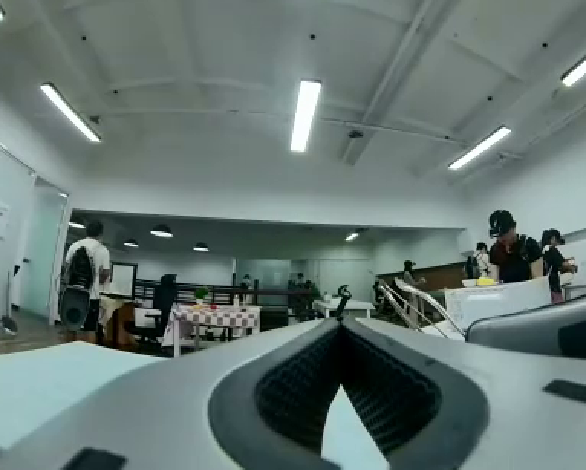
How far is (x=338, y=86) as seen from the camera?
2623 millimetres

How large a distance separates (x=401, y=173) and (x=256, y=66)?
3.33 metres

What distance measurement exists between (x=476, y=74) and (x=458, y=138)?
131.8 cm

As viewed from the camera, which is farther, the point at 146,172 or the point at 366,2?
the point at 146,172

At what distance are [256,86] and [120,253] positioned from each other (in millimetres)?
5397

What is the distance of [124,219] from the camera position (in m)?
5.52

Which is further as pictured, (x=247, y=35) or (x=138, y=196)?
(x=138, y=196)

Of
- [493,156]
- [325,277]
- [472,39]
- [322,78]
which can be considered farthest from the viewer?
[325,277]

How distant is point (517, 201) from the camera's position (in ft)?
9.60

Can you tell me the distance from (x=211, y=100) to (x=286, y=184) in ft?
5.99

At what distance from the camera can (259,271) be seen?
17.673 feet

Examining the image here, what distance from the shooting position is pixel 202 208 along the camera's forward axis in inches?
149.84

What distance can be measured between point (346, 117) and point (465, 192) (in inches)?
130.28

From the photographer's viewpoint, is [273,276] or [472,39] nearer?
[472,39]

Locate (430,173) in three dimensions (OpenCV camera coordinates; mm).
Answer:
(2936, -1290, 4262)

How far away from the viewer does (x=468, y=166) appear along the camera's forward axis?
3641 mm

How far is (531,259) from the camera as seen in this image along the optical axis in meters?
1.03

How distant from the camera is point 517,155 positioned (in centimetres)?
265.5

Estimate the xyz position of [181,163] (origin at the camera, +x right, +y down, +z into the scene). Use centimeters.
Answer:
(-203.0, -123.7, 391.0)

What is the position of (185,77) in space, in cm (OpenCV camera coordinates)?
(-154.6, -208.7, 266.4)

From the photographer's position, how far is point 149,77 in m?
2.64

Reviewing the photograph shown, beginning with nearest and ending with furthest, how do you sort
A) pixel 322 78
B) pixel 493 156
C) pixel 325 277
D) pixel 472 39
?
pixel 472 39, pixel 322 78, pixel 493 156, pixel 325 277

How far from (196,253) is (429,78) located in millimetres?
5765
